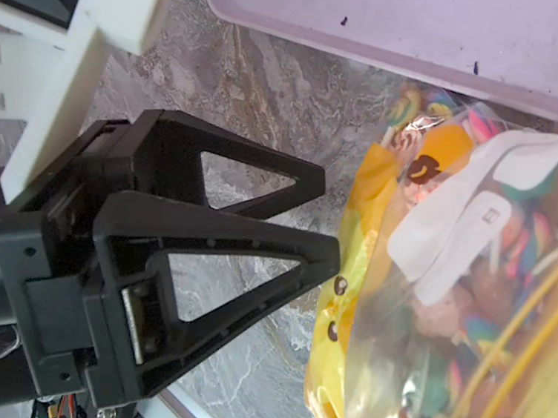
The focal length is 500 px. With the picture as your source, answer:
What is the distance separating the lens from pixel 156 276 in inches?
7.71

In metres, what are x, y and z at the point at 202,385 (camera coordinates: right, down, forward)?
(-0.041, 0.103, 0.360)

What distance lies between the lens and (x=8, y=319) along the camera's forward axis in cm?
22.8

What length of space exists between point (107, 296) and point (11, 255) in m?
0.03

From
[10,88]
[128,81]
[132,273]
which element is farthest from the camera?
[128,81]

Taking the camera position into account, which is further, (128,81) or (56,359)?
(128,81)

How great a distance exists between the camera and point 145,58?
427 millimetres

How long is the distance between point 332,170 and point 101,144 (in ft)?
0.35

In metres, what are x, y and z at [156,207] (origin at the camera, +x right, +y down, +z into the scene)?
(-0.037, -0.002, 0.190)

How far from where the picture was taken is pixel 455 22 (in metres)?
0.22

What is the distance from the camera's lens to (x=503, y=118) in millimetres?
202

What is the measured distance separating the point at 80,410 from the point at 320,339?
29.0 centimetres

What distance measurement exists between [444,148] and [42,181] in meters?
0.14

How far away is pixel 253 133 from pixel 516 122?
0.576 feet

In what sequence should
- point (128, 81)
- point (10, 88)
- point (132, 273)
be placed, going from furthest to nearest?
point (128, 81) → point (10, 88) → point (132, 273)

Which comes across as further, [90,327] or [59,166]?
[59,166]

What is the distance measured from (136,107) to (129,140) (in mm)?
208

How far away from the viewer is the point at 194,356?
8.17 inches

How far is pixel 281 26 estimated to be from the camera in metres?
0.31

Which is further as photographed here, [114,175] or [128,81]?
[128,81]

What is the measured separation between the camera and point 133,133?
24.2cm

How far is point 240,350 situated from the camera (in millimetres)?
334

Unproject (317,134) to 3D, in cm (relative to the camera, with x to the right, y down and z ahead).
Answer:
(2.3, -4.0, 29.1)
